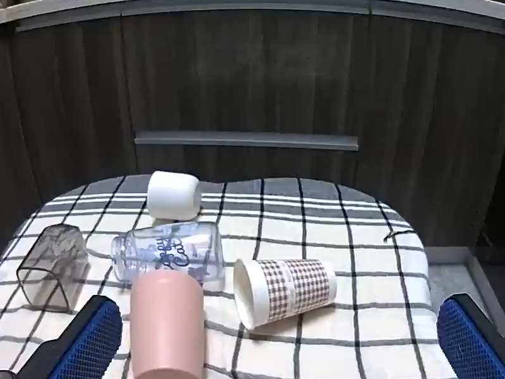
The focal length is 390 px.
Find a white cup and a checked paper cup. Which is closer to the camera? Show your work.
White cup: pixel (175, 194), depth ≈ 52.1 cm
Checked paper cup: pixel (281, 291), depth ≈ 36.6 cm
Comparison: 36.6 < 52.1
Closer: checked paper cup
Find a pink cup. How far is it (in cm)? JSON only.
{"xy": [167, 331], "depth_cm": 30.5}
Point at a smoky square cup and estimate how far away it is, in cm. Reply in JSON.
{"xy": [52, 269], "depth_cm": 35.9}
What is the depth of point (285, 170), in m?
1.026
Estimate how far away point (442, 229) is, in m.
1.098
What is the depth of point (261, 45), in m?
0.867
